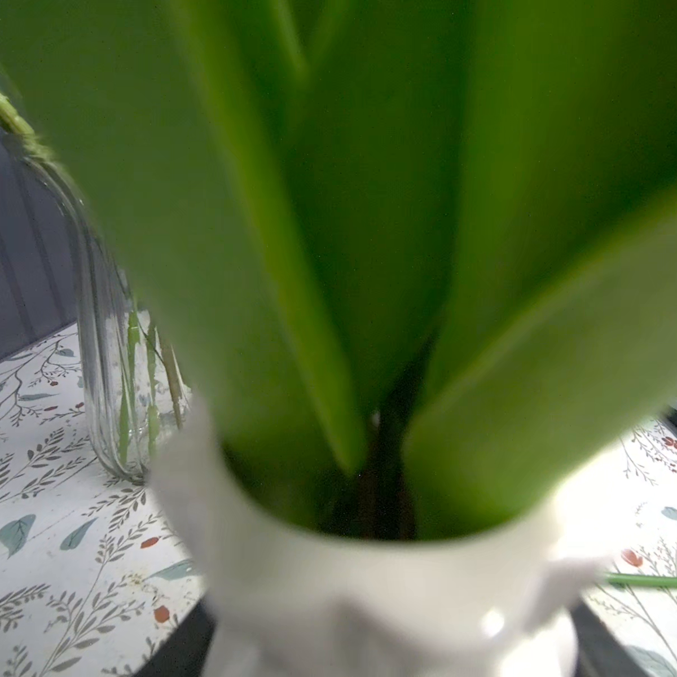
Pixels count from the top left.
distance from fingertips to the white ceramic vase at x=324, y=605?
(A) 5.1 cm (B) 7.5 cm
A
